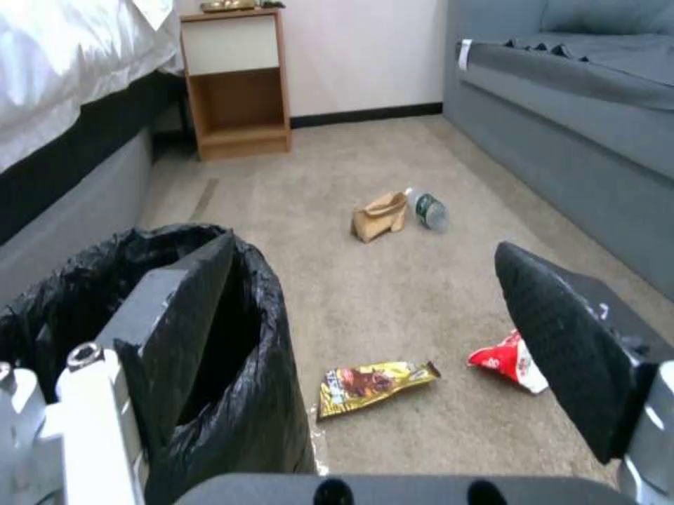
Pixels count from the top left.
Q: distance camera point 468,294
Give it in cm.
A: 75.1
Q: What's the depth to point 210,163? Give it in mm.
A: 1488
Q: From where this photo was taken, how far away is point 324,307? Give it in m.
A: 0.750
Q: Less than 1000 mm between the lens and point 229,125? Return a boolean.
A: false
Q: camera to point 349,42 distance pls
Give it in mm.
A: 1702
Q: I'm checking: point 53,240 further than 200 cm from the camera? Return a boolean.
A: false
